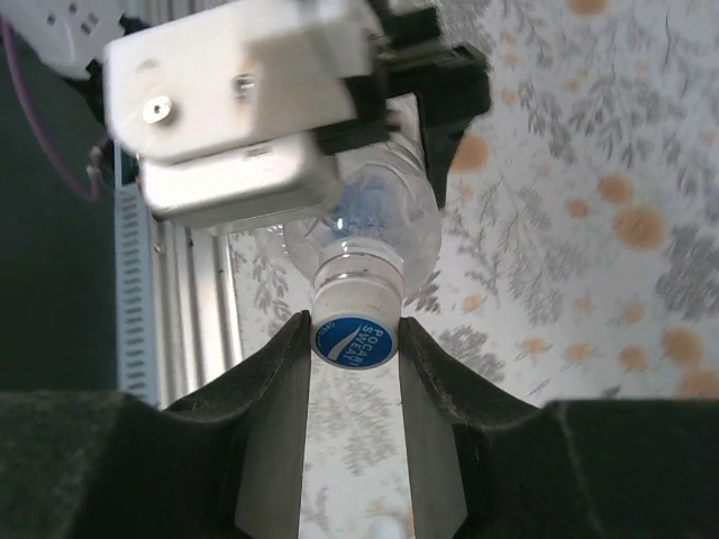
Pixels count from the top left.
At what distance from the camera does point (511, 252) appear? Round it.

0.40 metres

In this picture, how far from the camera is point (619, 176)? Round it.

0.41 metres

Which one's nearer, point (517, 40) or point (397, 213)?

point (397, 213)

